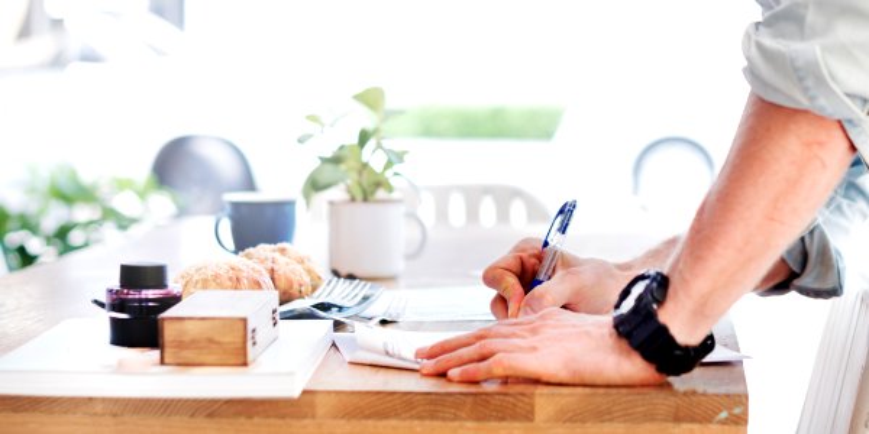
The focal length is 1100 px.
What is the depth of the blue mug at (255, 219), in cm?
174.8
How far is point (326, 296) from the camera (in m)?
1.322
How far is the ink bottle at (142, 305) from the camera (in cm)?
99.8
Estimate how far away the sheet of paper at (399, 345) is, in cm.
101.5
